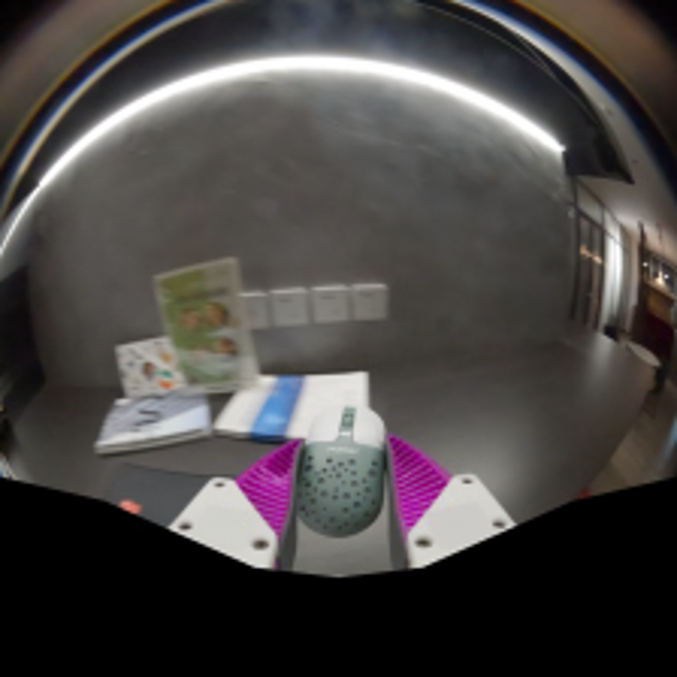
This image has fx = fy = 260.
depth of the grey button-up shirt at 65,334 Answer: can't see any grey button-up shirt
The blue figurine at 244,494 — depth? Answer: not in the image
